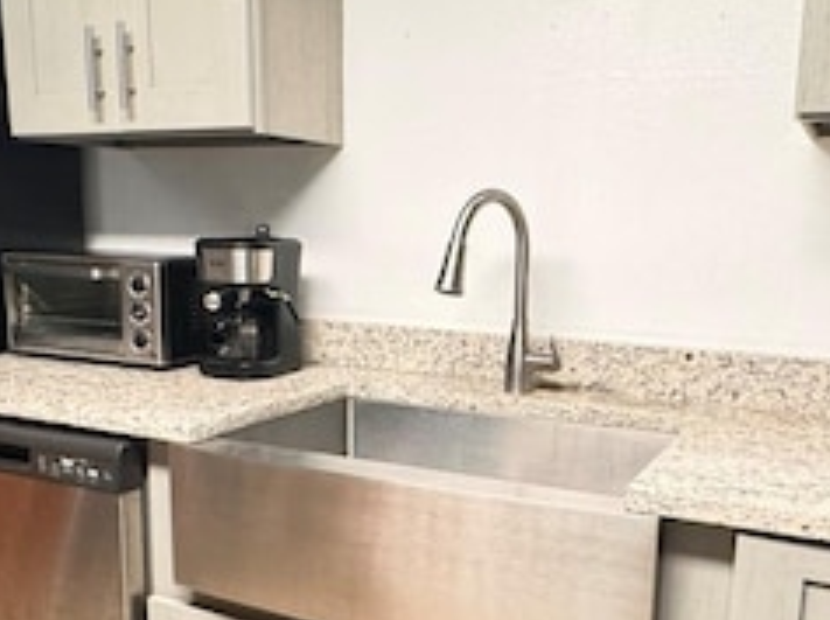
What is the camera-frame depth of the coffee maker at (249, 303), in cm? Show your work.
Edge pixels: (257, 228), (256, 379)
Actual size across the line of sight ~ 29.9 cm
Size in the image = sqrt((257 - 256)**2 + (379 - 228)**2) = 151 px
Focal length ~ 920 px
Distance from the camera = focal length * actual size / size in the image = 920 * 29.9 / 151 = 182.2 cm
